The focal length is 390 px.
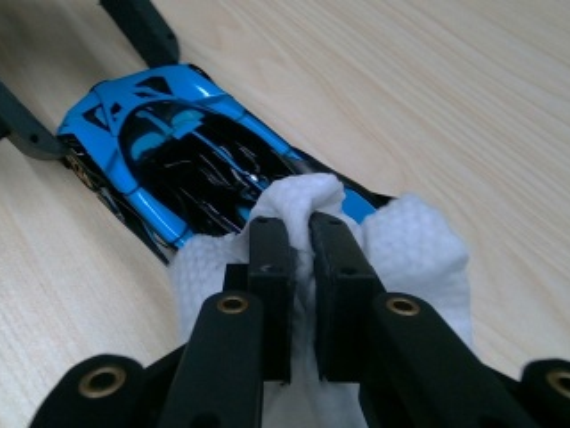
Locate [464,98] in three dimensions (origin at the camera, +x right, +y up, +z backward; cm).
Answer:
(9.7, 6.3, -21.8)

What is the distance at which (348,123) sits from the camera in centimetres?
19.5

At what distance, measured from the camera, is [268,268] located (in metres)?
0.072

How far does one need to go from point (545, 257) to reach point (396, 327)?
0.460ft

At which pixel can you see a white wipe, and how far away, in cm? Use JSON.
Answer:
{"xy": [403, 248], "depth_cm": 9.2}

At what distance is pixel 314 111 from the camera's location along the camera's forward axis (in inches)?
7.72

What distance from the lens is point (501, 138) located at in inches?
8.06

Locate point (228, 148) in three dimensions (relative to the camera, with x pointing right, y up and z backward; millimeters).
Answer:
(-21, 24, -144)

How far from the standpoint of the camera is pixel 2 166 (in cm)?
15.3

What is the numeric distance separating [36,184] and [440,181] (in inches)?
6.95

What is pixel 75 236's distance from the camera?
14.2 cm

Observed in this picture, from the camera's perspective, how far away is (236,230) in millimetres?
120

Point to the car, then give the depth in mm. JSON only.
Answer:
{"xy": [173, 161], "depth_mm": 138}

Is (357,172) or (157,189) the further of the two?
(357,172)

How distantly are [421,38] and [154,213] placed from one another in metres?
0.202

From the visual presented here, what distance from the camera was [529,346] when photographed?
0.147 meters

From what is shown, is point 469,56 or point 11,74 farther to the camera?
point 469,56

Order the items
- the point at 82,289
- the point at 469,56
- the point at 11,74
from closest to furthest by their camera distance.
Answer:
1. the point at 82,289
2. the point at 11,74
3. the point at 469,56

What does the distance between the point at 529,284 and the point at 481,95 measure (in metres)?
0.112
